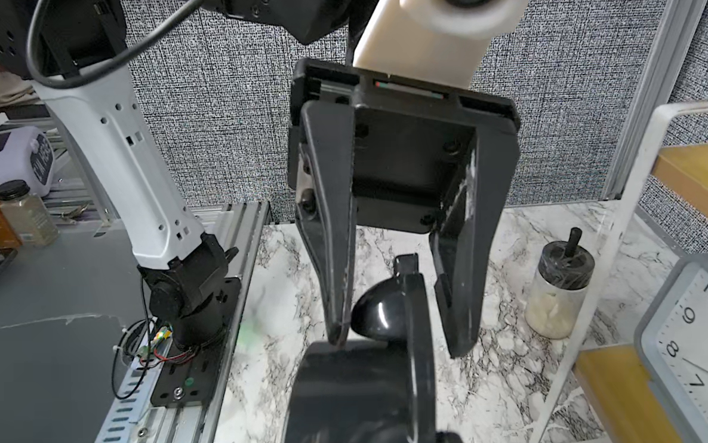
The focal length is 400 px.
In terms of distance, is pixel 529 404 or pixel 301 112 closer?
pixel 301 112

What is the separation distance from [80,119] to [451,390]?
18.63 inches

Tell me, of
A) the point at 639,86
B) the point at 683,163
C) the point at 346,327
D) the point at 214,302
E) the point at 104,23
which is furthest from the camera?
the point at 639,86

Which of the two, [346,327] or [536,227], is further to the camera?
[536,227]

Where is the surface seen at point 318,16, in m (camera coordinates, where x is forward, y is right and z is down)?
(0.227, -0.019, -0.105)

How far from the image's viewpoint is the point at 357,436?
0.09m

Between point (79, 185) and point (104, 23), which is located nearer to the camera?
point (104, 23)

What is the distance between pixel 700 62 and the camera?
0.64 m

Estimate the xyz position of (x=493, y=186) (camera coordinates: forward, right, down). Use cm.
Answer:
(16.1, 5.8, -1.3)

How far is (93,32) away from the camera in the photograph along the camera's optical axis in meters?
0.36

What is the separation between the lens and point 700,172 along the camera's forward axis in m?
0.20

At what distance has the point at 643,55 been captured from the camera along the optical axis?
69.3cm

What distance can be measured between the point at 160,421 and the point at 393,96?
0.48 m

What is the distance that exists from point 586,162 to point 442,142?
0.78m

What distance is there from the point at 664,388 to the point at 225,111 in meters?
0.73

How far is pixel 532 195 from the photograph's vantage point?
2.811 feet

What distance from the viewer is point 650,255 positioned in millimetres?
665

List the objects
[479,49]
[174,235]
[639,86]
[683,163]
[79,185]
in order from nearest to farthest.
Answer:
[479,49]
[683,163]
[174,235]
[639,86]
[79,185]

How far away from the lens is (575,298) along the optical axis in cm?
48.3

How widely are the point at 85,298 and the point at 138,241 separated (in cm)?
29.5

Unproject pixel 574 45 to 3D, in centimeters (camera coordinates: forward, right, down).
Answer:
(68.8, 39.1, -28.8)

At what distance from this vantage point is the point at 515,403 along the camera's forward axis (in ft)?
1.52

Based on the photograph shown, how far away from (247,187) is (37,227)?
36.3 centimetres
